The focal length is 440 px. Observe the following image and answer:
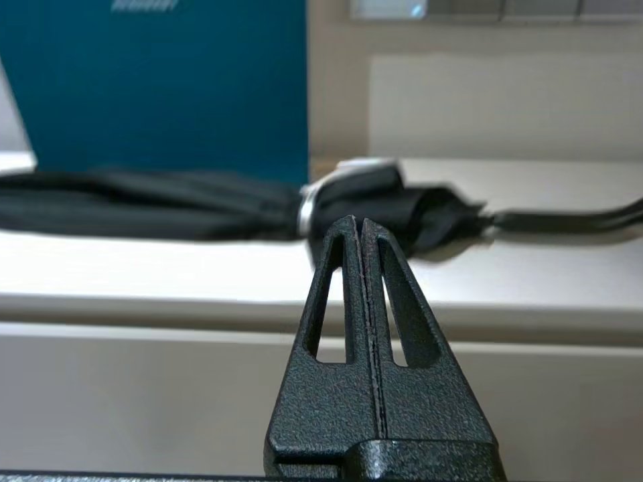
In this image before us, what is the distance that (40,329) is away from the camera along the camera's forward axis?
39.8 centimetres

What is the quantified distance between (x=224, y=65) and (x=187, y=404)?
35.0cm

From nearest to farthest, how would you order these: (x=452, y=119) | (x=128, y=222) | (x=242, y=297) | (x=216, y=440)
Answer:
(x=242, y=297), (x=128, y=222), (x=216, y=440), (x=452, y=119)

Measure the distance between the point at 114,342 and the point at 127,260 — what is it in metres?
0.076

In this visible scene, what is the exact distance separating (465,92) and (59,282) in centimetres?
50.6

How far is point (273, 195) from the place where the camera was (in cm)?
41.5

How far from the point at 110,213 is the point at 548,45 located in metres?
0.527

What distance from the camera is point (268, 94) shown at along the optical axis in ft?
1.517

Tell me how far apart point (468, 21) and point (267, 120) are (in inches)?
10.31

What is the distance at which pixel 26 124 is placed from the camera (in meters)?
0.465

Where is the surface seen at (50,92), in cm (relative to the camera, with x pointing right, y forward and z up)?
(-28.0, 44.9, 15.3)

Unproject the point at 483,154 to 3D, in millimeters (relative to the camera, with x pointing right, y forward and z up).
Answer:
(226, 604, 121)

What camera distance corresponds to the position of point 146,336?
15.43 inches

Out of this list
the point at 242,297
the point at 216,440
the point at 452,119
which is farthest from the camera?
the point at 452,119

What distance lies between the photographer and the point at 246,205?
0.410 meters

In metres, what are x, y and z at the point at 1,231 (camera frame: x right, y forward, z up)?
(-0.331, 0.448, 0.009)

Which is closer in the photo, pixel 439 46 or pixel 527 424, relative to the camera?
pixel 527 424

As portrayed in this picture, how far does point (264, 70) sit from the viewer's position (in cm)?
44.8

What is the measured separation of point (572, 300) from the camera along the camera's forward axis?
35.4cm

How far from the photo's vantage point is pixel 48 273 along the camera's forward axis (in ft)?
1.297

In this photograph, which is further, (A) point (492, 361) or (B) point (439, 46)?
(B) point (439, 46)

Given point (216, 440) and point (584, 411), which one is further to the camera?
point (216, 440)

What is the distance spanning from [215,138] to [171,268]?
6.61 inches
